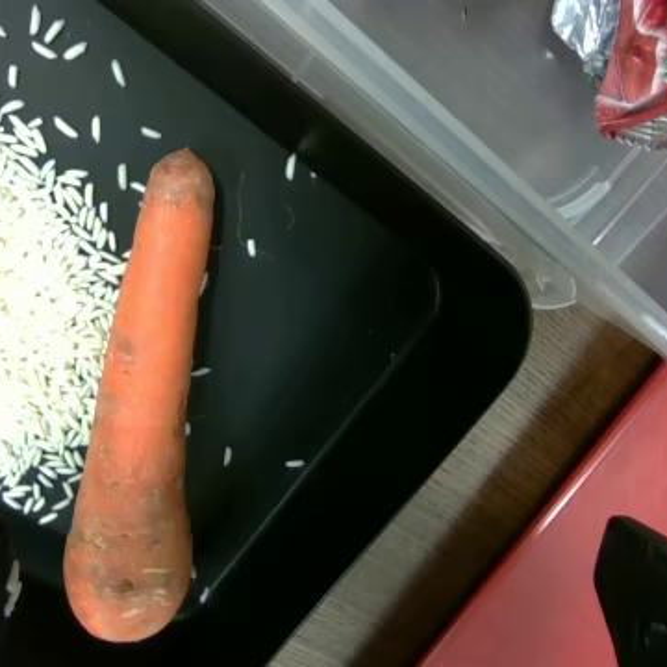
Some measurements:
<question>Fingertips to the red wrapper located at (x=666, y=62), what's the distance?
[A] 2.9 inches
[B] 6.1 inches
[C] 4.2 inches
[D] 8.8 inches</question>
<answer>B</answer>
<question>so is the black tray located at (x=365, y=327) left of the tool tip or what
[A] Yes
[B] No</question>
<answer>B</answer>
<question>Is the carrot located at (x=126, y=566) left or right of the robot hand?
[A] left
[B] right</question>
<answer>A</answer>
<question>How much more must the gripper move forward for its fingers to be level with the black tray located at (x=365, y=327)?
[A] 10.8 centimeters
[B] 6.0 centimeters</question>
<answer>A</answer>
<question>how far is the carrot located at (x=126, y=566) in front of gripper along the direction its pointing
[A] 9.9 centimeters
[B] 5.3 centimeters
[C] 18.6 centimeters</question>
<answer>B</answer>
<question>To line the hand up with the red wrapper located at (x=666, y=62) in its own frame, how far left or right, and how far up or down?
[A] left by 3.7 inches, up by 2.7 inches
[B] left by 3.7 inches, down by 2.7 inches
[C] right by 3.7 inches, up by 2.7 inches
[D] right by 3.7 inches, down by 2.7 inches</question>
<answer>C</answer>
